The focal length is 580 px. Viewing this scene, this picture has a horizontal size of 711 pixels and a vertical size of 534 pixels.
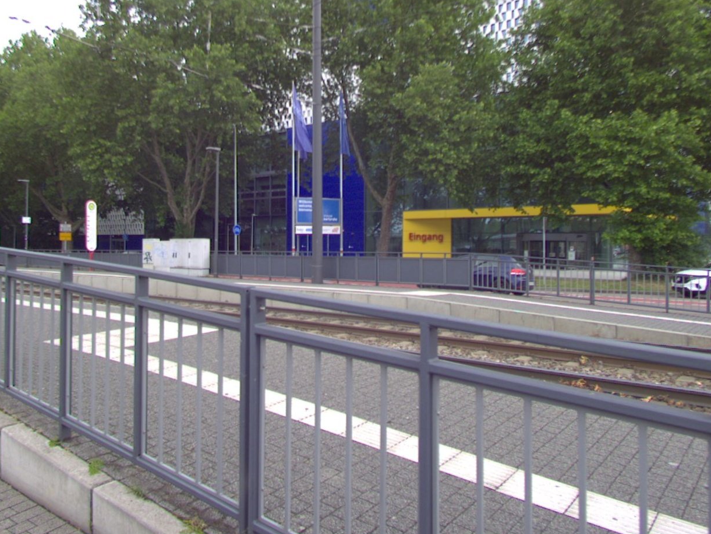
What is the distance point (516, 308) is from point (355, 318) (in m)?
3.19

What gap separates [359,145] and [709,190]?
20.0 m

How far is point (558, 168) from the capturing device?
30.1m

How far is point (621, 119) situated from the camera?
28.8 metres

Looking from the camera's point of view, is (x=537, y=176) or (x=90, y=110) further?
(x=90, y=110)

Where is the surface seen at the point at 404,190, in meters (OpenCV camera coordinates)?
(3.32, -5.23, 41.14)

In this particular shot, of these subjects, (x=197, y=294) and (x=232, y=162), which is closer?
(x=197, y=294)

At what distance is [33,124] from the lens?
132ft

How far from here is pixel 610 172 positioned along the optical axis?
2686cm

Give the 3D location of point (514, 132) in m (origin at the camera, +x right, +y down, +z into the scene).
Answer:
(9.24, -7.70, 35.13)

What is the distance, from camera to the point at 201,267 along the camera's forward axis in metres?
20.9

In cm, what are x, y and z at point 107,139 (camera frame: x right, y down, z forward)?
(-1649, -822, 3671)

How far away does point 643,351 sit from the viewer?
30.9 ft

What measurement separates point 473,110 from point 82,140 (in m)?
24.2

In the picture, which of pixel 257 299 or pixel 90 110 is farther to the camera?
pixel 90 110

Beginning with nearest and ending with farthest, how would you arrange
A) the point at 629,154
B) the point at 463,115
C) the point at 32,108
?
the point at 629,154
the point at 463,115
the point at 32,108

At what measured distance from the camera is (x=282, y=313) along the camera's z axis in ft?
44.6

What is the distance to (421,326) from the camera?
11481mm

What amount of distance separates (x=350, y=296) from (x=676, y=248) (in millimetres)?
21369

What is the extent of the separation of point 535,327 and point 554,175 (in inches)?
846

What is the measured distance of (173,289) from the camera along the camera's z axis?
1730cm

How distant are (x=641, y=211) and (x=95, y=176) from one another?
30.8 metres

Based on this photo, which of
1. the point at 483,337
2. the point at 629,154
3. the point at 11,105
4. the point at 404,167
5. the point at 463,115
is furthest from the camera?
the point at 11,105
